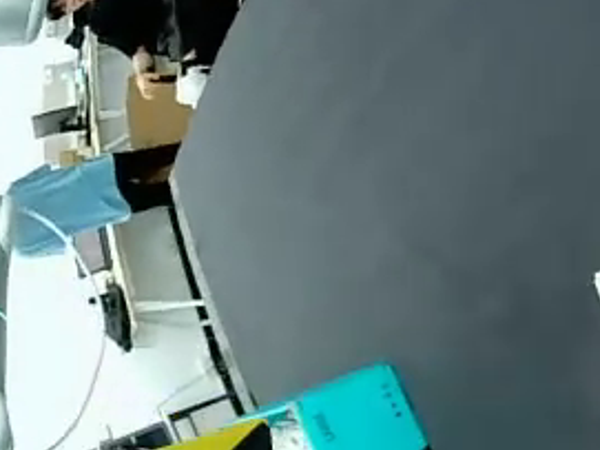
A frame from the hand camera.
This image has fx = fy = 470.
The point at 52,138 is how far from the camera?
About 132.1 inches.
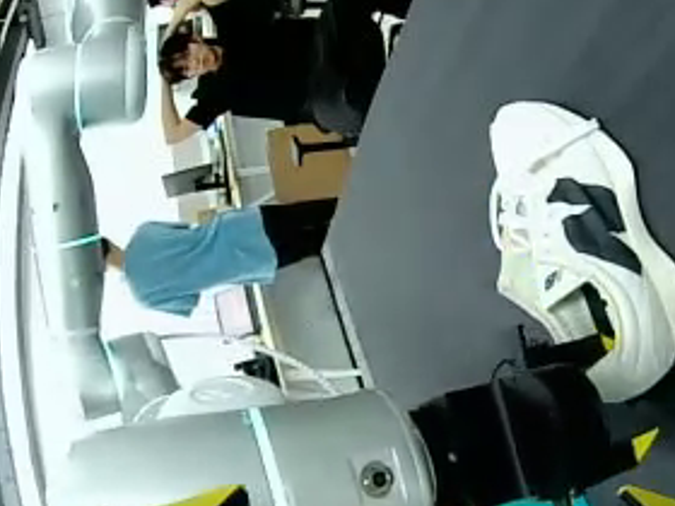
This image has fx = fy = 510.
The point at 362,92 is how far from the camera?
About 65.8 inches.
